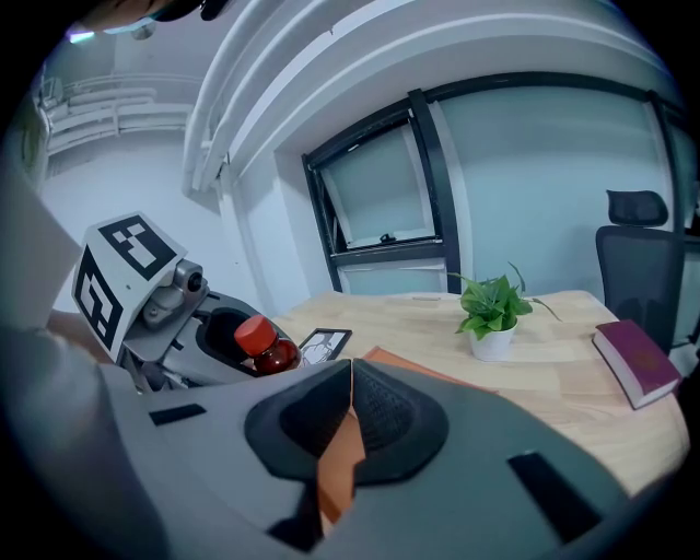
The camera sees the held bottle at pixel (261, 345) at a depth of 11.0 centimeters.
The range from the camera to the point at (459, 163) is 69.0 centimeters.
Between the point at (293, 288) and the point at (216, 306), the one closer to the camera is the point at (216, 306).
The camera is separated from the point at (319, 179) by 120.4 centimeters.
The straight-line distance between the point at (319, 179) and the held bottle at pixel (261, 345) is 139.0 centimeters.
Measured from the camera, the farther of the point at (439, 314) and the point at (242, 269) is the point at (242, 269).
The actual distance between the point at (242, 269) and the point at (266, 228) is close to 46.4 centimeters.
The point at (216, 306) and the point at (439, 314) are 59.7 centimeters apart.
